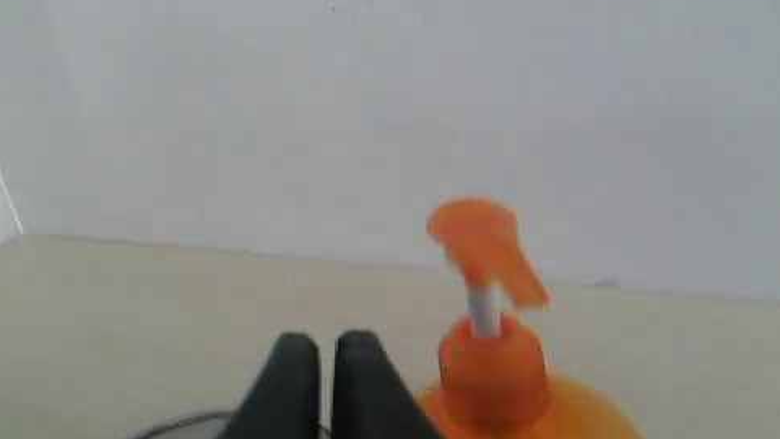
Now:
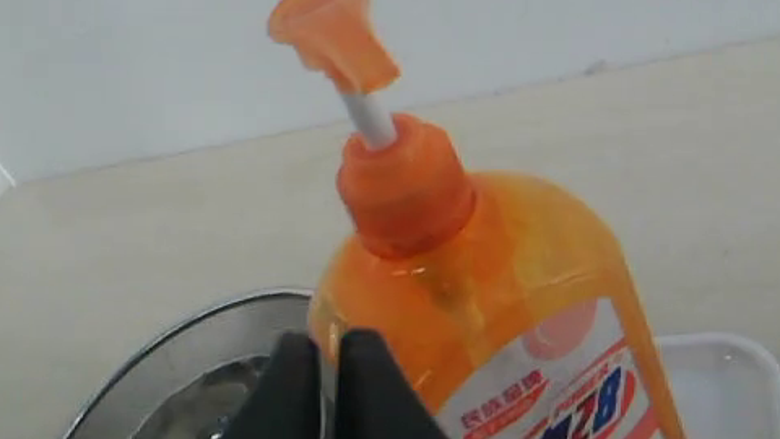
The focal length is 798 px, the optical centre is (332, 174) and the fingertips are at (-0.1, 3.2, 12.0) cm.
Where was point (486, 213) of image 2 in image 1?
[555, 415]
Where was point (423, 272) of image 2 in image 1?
out of view
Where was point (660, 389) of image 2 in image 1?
out of view
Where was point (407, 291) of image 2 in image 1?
out of view
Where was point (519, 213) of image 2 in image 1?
[582, 423]
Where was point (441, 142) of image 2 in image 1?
[536, 349]
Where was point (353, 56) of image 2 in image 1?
[509, 276]
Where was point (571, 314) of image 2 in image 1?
out of view
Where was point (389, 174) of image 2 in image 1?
[486, 361]
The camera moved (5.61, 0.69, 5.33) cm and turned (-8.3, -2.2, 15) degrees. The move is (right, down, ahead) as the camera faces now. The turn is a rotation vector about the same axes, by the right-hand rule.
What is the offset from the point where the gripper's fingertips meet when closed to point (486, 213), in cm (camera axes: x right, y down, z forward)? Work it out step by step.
In image 1: (555, 415)
Lens distortion: small
With the camera's turn undone = (555, 415) rotated by (8.3, 2.2, -15) degrees = (621, 229)
Shift in x = 621 − 486 = 135 px
Pixels from centre = 621 − 332 = 289 px
Depth = (focal length × move right − pixels from centre × move ahead) ÷ shift = (798 × 5.61 − 289 × 5.33) ÷ 135 = (4476.78 − 1540.37) ÷ 135 = 2936.41 ÷ 135 = 21.8 cm
Right of the camera = (x − centre x) × depth ÷ focal length = (486 − 332) × 21.8 ÷ 798 = 4.2 cm
Down from the camera = (y − centre y) × depth ÷ focal length = (213 − 174) × 21.8 ÷ 798 = 1.1 cm
From the fingertips = (right, down, depth) − fingertips = (4.2, 1.1, 21.8) − (-0.1, 3.2, 12.0) = (4.3, -2.1, 9.8) cm
Between the fingers? no
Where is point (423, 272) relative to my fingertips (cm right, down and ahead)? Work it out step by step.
In image 1: out of view, so can't triangulate
Depth by eye ≈ 22.4 cm
Right of the camera = (x − centre x) × depth ÷ focal length = (423 − 332) × 22.4 ÷ 798 = 2.6 cm
Down from the camera = (y − centre y) × depth ÷ focal length = (272 − 174) × 22.4 ÷ 798 = 2.8 cm
From the fingertips = (right, down, depth) − fingertips = (2.6, 2.8, 22.4) − (-0.1, 3.2, 12.0) = (2.7, -0.4, 10.4) cm
Between the fingers? no
